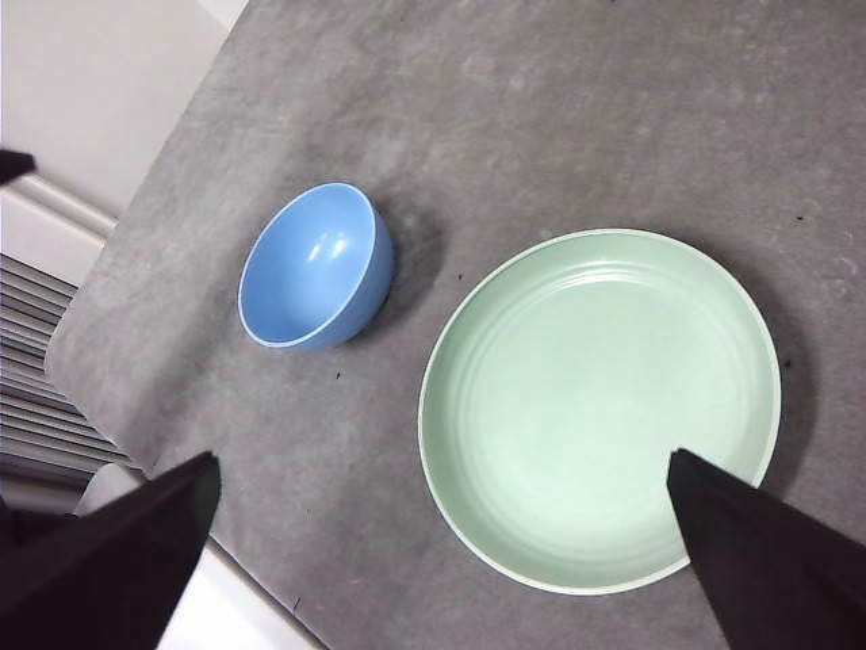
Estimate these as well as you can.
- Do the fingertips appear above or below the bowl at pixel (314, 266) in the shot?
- Below
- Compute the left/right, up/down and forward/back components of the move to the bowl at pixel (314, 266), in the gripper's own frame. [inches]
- Left: 4.3 inches, down: 2.7 inches, forward: 15.3 inches
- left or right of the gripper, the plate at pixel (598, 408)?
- Right
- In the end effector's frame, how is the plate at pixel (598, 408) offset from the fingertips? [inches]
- Right: 3.4 inches, down: 3.8 inches, forward: 7.7 inches
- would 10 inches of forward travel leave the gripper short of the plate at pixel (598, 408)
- Nope
